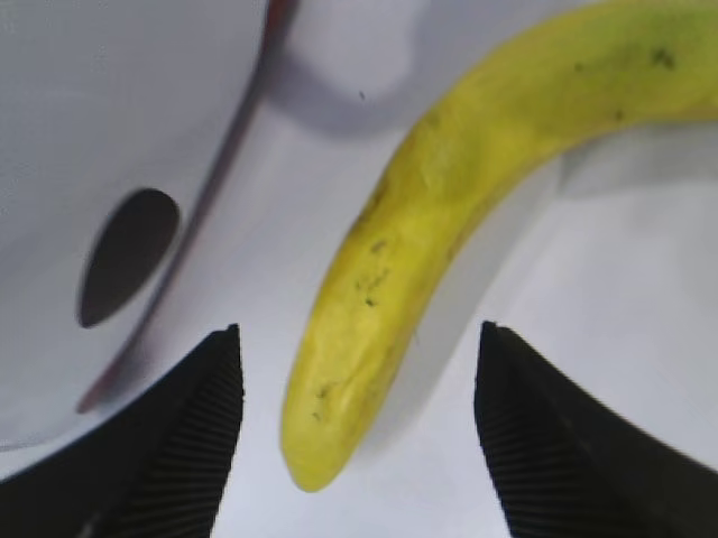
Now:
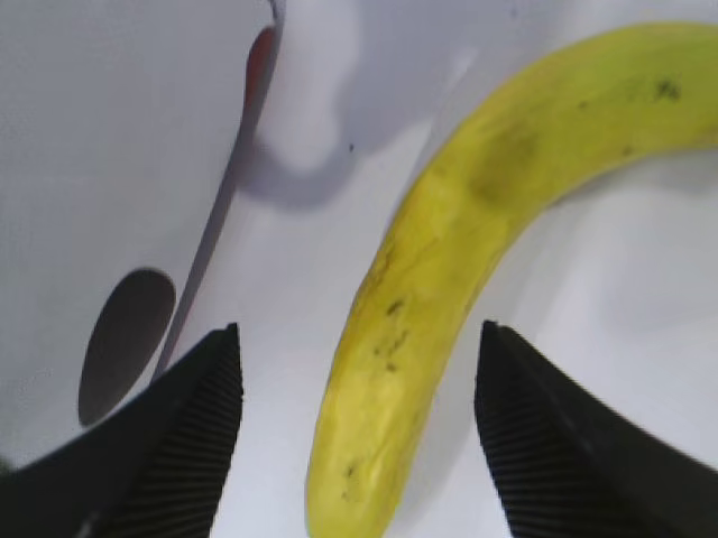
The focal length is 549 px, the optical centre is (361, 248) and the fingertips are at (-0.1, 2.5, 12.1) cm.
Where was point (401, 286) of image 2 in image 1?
[387, 227]
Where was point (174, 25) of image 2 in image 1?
out of view
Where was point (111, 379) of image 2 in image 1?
[110, 288]
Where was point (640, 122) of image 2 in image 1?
[632, 88]
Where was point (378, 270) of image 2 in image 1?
[367, 210]
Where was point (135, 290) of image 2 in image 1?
[137, 209]
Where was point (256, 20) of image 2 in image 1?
out of view
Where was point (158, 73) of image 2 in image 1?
out of view
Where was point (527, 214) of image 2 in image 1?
[517, 171]
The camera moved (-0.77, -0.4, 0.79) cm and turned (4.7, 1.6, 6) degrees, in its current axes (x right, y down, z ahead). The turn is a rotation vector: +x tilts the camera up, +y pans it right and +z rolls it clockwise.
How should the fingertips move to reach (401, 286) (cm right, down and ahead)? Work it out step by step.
In image 1: (387, 227)
Lens distortion: small
Without the rotation = (387, 227) rotated by (-4.7, -1.6, -6) degrees = (372, 270)
Shift in x = 372 - 401 = -29 px
Pixels from centre = 372 - 361 = 11 px
Depth = (focal length * move right - pixels from centre * move ahead) / shift = (549 * (-0.77) - 11 * 0.79) / (-29) = (-422.73 - 8.69) / (-29) = -431.42 / (-29) = 14.9 cm
Right of the camera = (x - centre x) * depth / focal length = (401 - 361) * 14.9 / 549 = 1.1 cm
Down from the camera = (y - centre y) * depth / focal length = (286 - 248) * 14.9 / 549 = 1.0 cm
From the fingertips = (right, down, depth) - fingertips = (1.1, 1.0, 14.9) - (-0.1, 2.5, 12.1) = (1.2, -1.5, 2.8) cm
Between the fingers? no
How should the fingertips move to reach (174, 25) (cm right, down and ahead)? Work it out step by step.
In image 1: out of view, so can't triangulate
Depth ≈ 14.2 cm
Right of the camera = (x - centre x) * depth / focal length = (174 - 361) * 14.2 / 549 = -4.8 cm
Down from the camera = (y - centre y) * depth / focal length = (25 - 248) * 14.2 / 549 = -5.8 cm
From the fingertips = (right, down, depth) - fingertips = (-4.8, -5.8, 14.2) - (-0.1, 2.5, 12.1) = (-4.7, -8.3, 2.1) cm
Between the fingers? no
